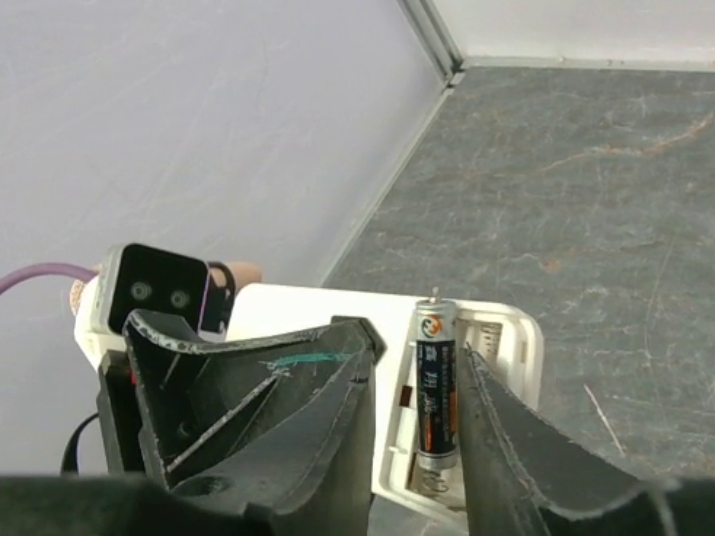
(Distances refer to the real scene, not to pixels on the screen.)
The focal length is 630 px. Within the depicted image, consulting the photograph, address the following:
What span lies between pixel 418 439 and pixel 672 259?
0.46 meters

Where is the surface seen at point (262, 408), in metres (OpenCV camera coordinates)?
(-0.029, 0.044, 0.197)

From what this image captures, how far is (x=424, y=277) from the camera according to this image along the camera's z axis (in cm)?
68.3

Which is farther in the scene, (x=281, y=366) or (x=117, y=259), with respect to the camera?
(x=117, y=259)

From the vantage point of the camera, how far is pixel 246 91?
2.375 feet

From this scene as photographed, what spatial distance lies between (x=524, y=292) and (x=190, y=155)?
1.249ft

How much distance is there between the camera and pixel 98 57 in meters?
0.61

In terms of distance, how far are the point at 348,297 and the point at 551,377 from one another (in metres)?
0.40

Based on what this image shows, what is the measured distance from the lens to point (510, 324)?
147 millimetres

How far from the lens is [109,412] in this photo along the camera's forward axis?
0.771 ft

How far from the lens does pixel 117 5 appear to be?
0.62 meters

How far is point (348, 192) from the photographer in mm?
853

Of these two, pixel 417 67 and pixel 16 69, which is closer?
pixel 16 69

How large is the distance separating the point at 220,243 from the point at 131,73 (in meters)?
0.20

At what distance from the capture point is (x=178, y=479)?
0.20m

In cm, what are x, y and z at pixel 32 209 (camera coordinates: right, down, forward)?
(-29.3, -5.3, 60.7)

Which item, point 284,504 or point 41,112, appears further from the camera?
point 41,112
